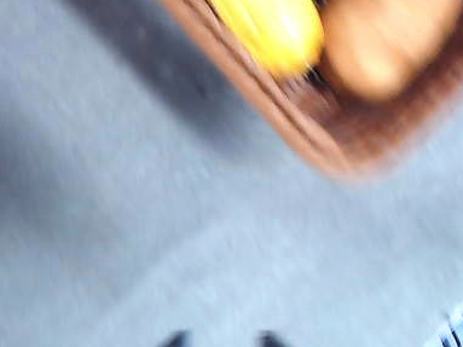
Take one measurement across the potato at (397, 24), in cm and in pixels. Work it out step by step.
Physical size ≈ 8.2 cm
Opposite edges: (324, 24), (455, 24)
Size in pixels = 455 - 324 = 131 px
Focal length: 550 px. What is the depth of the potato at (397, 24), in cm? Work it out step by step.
Distance = focal length * physical size / size in pixels = 550 * 8.2 / 131 = 34.4 cm
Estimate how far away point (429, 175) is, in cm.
44.1
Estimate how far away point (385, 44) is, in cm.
33.6
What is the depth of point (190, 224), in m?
0.384
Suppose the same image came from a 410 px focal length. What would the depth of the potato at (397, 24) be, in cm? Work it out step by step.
Distance = focal length * physical size / size in pixels = 410 * 8.2 / 131 = 25.7 cm
